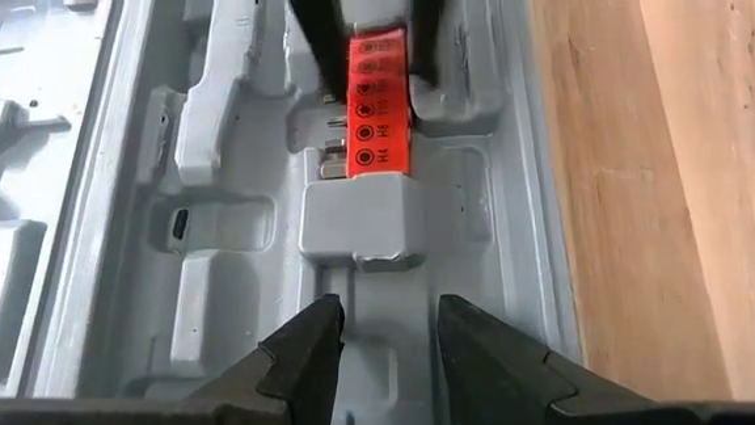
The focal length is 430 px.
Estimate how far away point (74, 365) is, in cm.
10.3
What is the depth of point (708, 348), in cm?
9.9
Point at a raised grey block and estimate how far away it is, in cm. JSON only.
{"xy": [359, 215], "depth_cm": 10.5}
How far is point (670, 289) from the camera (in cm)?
10.5
